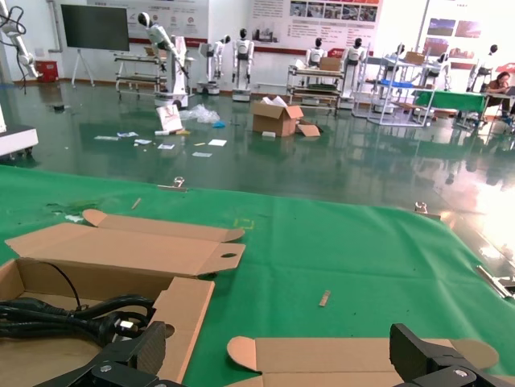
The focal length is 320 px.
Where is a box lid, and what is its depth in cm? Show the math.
Pixel: (105, 221)
Endpoints: (83, 216), (239, 237)
Apparent size = √((239 − 83)² + (237 − 216)²) = 157 px
Real size ≈ 29.3 cm
Distance = focal length × real size ÷ apparent size = 320 × 29.3 ÷ 157 = 59.7 cm
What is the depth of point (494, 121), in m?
5.196
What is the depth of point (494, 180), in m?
3.299
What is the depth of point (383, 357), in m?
0.359
